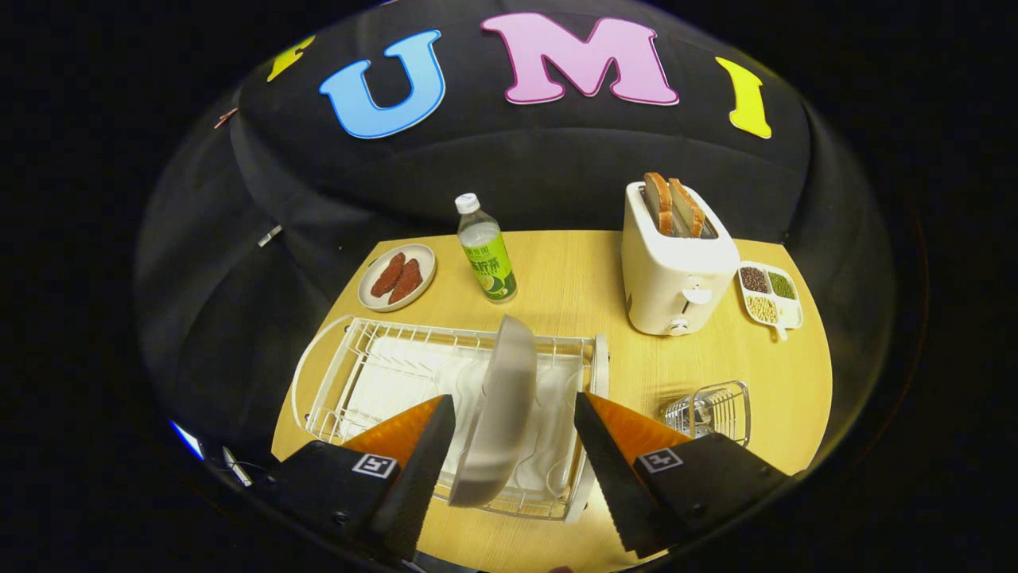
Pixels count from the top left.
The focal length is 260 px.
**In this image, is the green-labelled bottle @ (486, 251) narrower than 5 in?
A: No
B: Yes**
B

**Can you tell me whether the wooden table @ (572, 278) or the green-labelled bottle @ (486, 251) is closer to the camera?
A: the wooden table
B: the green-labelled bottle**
B

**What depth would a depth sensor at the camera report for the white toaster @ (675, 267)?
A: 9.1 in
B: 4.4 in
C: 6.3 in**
A

